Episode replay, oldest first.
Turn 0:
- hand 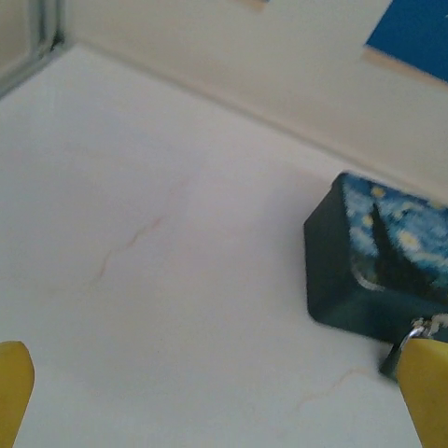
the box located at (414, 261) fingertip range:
26.4 cm.
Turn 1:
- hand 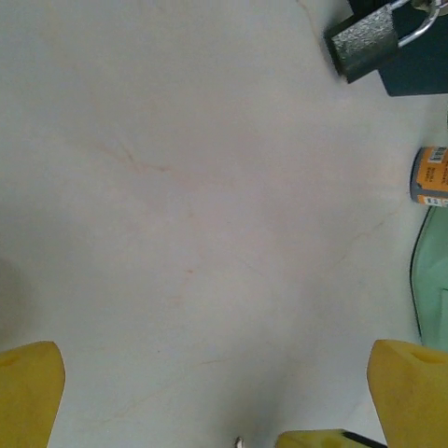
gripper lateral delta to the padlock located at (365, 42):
7.4 cm to the right.
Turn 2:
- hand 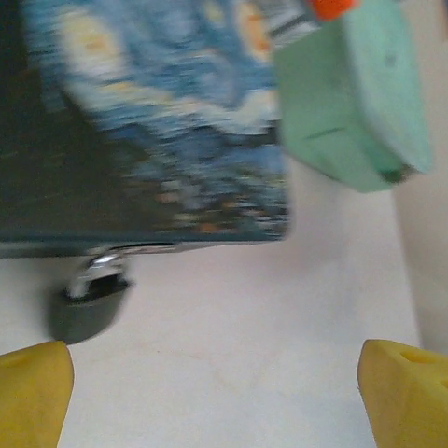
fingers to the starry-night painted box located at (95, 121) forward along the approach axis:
4.1 cm.
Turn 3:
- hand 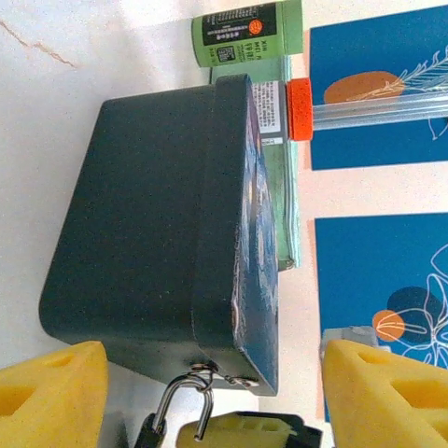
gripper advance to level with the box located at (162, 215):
5.9 cm.
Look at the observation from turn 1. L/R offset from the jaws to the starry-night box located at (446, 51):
12.8 cm to the right.
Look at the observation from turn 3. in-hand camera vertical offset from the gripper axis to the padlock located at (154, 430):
9.8 cm down.
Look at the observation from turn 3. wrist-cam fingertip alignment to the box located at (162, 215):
2.0 cm to the left, 1.4 cm up.
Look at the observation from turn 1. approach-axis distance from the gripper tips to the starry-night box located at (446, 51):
15.3 cm.
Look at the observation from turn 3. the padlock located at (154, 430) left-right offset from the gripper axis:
2.9 cm to the left.
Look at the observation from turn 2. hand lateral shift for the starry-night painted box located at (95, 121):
3.5 cm to the left.
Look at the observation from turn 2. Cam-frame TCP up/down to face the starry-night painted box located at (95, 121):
Up.
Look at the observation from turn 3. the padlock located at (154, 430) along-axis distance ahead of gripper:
4.8 cm.
